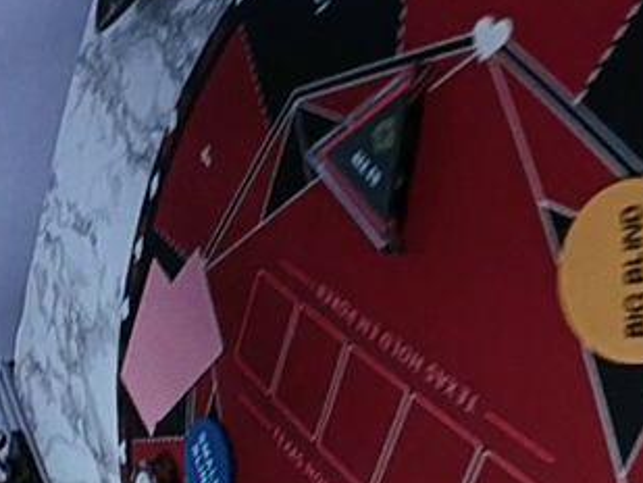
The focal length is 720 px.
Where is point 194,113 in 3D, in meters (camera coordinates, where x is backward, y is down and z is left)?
(-0.406, -0.073, 0.074)

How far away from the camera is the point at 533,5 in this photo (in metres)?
0.216

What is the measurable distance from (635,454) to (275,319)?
17.8 cm

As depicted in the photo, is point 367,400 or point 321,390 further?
point 321,390

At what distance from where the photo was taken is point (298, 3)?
33.0 cm

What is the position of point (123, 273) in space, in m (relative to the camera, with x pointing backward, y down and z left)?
(-0.475, 0.022, 0.134)

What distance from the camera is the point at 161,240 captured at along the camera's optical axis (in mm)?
421

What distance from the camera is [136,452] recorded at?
16.66 inches

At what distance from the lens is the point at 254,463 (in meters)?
0.317

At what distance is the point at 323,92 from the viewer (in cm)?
30.5

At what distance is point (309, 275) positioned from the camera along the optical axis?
0.297 meters

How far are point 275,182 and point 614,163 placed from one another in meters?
0.173

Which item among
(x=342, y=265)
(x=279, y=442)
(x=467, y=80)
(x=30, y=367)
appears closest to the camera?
(x=467, y=80)

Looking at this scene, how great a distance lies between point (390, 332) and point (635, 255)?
10.2 centimetres

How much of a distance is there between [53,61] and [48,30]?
1.28 inches

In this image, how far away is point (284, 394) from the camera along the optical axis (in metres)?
0.303

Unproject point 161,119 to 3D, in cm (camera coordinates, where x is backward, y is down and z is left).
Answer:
(-45.1, -7.8, 10.4)

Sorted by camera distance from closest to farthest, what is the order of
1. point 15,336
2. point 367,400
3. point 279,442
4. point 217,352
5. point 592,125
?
point 592,125
point 367,400
point 279,442
point 217,352
point 15,336

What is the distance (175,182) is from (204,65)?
0.070 metres

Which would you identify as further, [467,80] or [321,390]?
[321,390]

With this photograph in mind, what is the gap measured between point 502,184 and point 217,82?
214 millimetres

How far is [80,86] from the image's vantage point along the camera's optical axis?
627 mm
